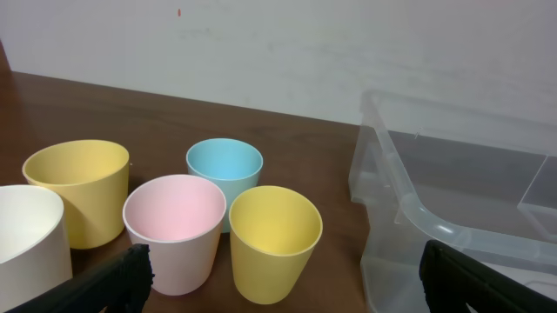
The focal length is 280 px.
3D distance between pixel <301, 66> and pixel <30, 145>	0.455 meters.
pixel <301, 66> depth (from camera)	0.553 meters.
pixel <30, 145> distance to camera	0.393 meters.
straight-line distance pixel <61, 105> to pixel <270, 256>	0.513 meters.
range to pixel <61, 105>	0.498 meters.
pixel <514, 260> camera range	0.187 meters.
